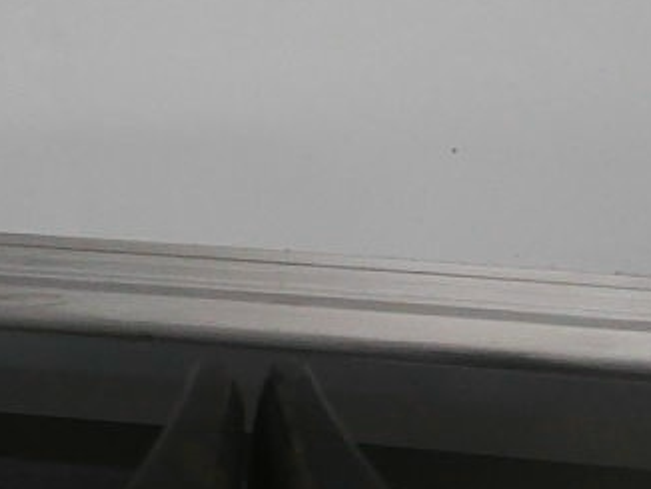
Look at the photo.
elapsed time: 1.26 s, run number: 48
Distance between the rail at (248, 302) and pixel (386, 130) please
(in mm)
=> 46 mm
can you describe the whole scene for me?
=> a plain pale grey surface fills the upper part of the view, with a small dark speck on it. a metallic-looking strip runs across below it, tilting slightly down to the right. underneath it's dark, and two blurry dark gripper tips poke up from the bottom.
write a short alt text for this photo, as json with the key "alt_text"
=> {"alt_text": "close view of a plain pale grey surface with a metallic strip along its lower edge, and two dark gripper tips at the bottom"}
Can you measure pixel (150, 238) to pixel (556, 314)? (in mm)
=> 83 mm
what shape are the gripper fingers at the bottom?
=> tapered, narrowing towards the tips
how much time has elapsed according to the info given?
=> the elapsed time is 1.26 s.
